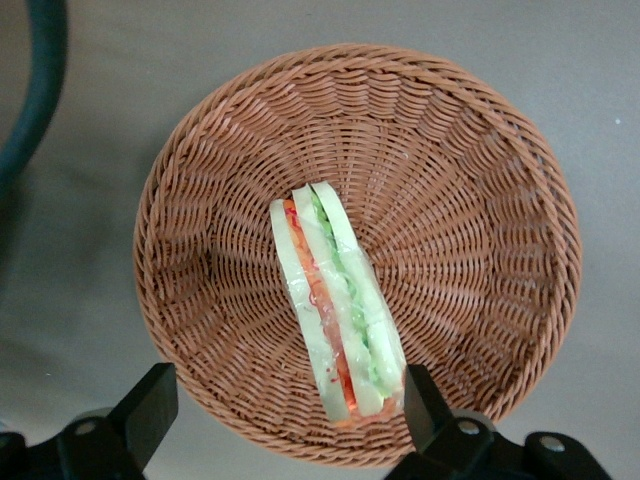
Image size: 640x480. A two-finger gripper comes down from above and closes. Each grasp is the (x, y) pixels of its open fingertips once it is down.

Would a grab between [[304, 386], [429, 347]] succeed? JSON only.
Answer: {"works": true}

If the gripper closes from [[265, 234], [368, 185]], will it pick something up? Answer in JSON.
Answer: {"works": false, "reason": "slips"}

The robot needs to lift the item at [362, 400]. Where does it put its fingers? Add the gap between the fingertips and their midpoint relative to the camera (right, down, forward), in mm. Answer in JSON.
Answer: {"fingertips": [[291, 372], [415, 308]], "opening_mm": 82, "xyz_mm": [16, 55, 220]}

